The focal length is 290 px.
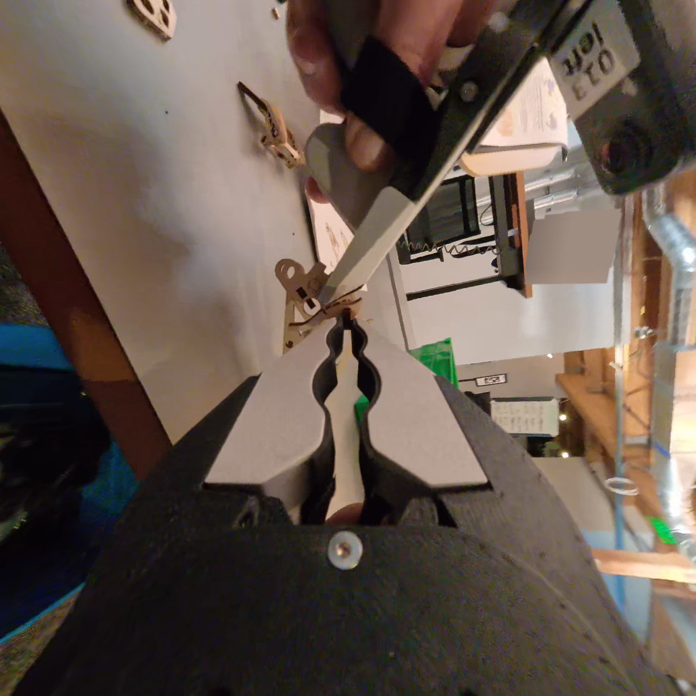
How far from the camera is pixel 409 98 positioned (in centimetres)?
11.0

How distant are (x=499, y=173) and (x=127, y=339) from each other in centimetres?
52.4

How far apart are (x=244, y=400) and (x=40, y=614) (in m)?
0.558

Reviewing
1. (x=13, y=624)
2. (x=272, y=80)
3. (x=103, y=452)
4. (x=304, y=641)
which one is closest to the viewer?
(x=304, y=641)

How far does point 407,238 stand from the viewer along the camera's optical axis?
7.534ft

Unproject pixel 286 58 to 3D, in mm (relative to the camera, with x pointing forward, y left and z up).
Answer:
(289, 60, 286)

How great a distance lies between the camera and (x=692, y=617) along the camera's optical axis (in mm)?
3033

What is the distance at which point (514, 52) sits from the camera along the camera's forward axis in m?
0.095

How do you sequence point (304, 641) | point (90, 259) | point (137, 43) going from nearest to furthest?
point (304, 641), point (90, 259), point (137, 43)

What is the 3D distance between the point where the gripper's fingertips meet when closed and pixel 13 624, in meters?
0.564

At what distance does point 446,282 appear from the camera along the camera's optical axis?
14.595 feet

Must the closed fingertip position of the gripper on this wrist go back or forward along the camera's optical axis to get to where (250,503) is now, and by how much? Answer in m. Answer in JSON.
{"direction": "back", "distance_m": 0.093}

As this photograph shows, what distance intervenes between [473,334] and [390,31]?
502.2 centimetres

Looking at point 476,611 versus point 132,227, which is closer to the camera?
point 476,611

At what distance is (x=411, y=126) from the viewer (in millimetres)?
115

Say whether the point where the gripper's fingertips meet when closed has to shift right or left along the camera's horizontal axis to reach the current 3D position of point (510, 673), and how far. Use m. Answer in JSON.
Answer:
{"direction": "right", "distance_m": 0.021}

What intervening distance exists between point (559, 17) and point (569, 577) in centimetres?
16.6

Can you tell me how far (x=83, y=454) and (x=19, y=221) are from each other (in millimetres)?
666

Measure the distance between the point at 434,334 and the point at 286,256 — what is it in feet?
16.091

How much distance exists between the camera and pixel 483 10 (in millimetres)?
116

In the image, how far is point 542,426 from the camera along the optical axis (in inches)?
63.15

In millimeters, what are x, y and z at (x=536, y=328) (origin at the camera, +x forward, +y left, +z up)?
(4418, -2849, 293)

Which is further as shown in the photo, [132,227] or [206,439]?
[132,227]

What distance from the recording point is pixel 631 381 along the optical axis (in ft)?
14.374

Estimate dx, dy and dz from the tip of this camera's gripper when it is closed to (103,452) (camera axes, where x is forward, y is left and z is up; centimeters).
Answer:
(45.0, 50.6, -23.1)

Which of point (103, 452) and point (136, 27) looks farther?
point (103, 452)

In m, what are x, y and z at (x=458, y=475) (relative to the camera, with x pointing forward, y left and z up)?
(0.065, -0.025, -0.029)
